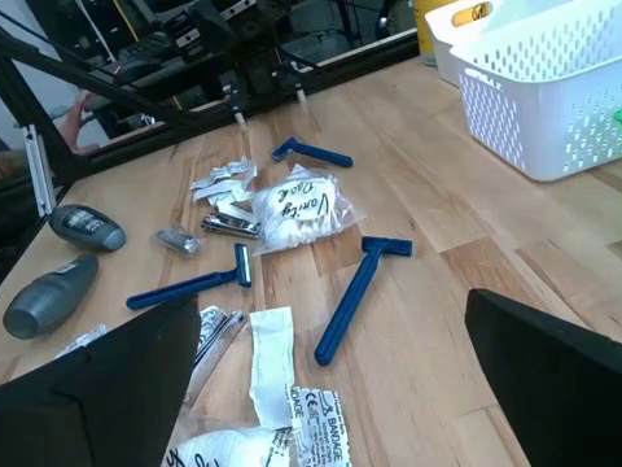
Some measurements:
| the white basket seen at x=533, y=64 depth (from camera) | 40 cm |
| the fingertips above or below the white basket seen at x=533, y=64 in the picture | below |
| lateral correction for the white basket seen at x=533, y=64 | 21 cm right |
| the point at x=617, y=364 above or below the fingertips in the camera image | below |
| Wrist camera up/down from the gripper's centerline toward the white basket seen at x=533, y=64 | up |
